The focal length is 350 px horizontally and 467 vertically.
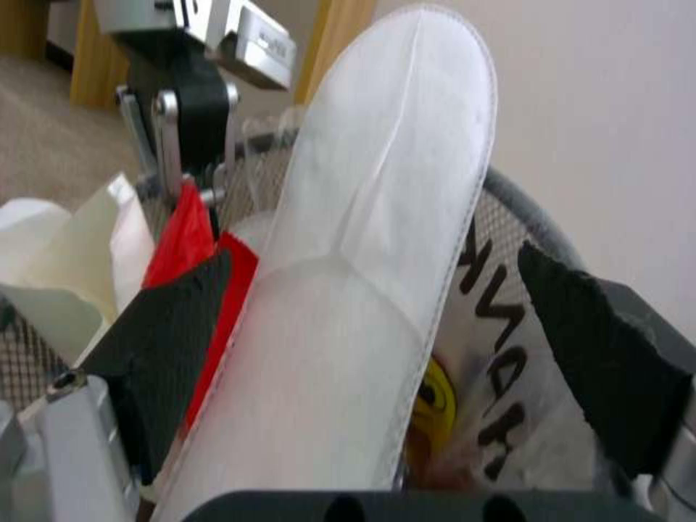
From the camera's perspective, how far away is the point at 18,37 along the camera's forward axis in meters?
1.128

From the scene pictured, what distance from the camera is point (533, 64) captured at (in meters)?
1.039

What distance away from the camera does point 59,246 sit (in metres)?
0.155

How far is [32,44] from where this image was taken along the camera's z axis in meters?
1.173

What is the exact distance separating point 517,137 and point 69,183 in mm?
1158

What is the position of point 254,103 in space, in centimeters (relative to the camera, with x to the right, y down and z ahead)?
(-30.3, -39.1, 112.5)

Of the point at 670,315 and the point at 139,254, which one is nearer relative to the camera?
the point at 139,254

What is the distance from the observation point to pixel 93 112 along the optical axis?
41.89 inches

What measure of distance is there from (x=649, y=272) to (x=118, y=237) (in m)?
1.402

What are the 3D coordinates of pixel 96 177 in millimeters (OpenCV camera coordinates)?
(-544, -143, 756)

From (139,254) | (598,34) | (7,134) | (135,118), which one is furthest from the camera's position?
(598,34)

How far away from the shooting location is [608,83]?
101.8 cm

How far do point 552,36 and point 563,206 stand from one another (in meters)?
0.380

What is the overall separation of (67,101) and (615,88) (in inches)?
63.14

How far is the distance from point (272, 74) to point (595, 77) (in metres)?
1.154

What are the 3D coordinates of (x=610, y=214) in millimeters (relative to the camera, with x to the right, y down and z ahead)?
(811, -121, 1085)

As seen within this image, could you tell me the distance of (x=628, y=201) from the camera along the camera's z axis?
107.0cm

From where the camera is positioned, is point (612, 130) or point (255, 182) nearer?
point (255, 182)

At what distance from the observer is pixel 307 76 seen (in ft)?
2.151

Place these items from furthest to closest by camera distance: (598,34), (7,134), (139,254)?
(598,34), (7,134), (139,254)

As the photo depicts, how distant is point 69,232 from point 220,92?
0.284 feet

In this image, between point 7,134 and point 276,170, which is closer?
point 276,170

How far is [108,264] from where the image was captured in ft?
0.519
